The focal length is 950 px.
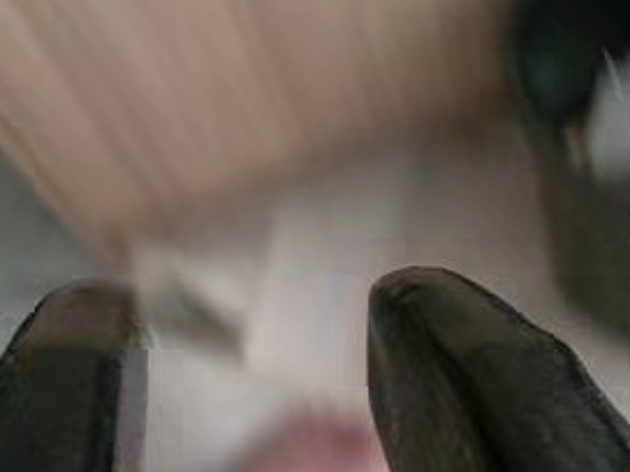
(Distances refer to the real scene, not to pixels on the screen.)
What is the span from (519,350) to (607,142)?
0.73m

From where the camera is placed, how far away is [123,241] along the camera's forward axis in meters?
0.96

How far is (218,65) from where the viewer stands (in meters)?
0.79

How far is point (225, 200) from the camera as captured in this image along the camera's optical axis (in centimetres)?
95.6

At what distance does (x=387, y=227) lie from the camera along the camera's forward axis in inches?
35.73

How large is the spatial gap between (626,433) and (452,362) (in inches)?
0.54

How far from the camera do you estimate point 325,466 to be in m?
0.78

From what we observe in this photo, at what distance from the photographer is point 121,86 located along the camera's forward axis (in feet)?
2.55

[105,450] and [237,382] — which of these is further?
[237,382]

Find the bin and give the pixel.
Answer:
[601,264]

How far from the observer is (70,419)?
67 millimetres

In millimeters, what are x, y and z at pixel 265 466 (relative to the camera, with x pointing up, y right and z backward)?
(-192, -43, -785)

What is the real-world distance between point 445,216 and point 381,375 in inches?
31.73

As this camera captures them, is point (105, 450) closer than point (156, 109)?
Yes

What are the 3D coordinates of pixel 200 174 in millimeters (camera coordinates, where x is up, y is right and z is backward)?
(60, -113, -912)

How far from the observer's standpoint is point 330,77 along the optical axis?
84.4cm

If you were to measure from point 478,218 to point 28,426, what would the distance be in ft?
2.77
